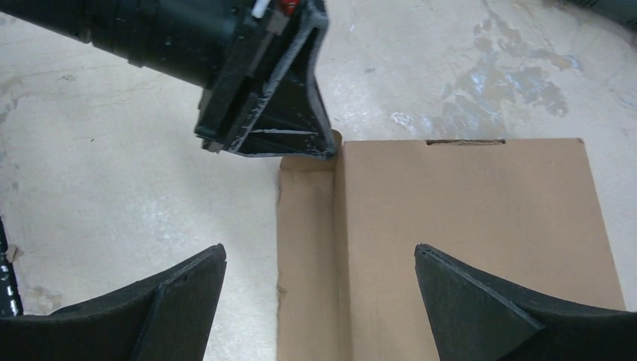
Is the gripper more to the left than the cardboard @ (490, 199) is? yes
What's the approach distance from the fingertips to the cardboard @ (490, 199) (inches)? 2.6 in
